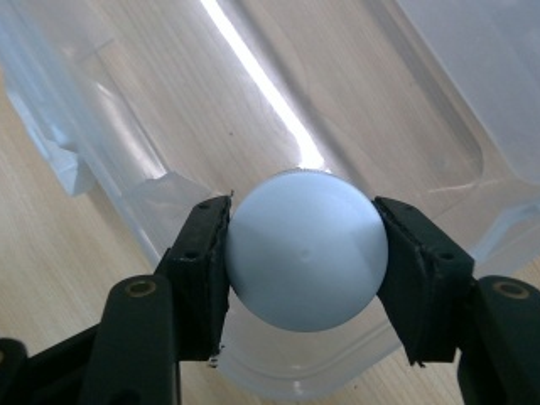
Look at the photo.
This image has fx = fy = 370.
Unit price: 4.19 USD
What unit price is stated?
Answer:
4.19 USD
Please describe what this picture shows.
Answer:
A black two-fingered gripper holds an object with a round, white top above a clear plastic container on a pale wood-grain surface.
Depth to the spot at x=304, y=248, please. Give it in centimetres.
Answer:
8.6
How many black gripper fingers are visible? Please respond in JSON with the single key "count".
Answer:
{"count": 2}
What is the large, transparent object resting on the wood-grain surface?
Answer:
It is a clear plastic container.
